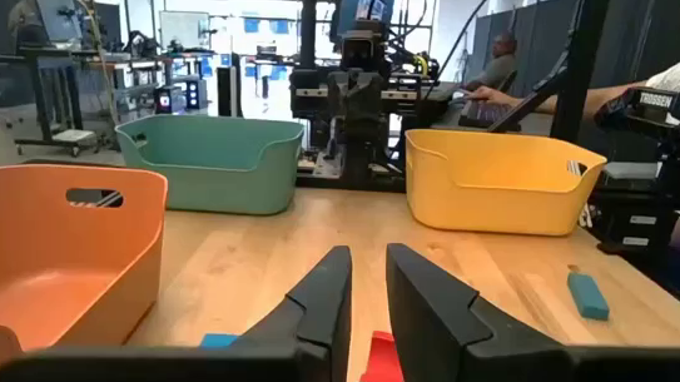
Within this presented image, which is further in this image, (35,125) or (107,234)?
(35,125)

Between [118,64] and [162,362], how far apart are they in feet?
15.343

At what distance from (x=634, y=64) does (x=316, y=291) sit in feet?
8.692

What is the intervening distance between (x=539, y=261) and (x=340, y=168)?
1.325 feet

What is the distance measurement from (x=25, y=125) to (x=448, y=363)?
519.1 cm

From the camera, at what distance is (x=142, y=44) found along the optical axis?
13.865 feet

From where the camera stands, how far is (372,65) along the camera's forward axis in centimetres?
60.5

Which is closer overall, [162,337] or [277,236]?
[162,337]

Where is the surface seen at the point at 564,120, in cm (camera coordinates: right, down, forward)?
(42.6, -13.3, 78.0)

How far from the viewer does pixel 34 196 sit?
384 mm

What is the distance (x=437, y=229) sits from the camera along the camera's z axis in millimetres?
605

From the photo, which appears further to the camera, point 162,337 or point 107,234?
point 107,234

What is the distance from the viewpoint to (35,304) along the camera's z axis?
0.361 metres

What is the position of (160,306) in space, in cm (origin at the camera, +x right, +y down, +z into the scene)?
(-17.1, 11.0, 37.9)

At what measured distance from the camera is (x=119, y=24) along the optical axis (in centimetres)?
430.4

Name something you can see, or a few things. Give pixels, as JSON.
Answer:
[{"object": "yellow bin", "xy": [501, 184]}]

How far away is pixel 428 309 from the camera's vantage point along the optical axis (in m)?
0.072

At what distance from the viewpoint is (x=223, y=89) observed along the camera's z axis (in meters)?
2.867
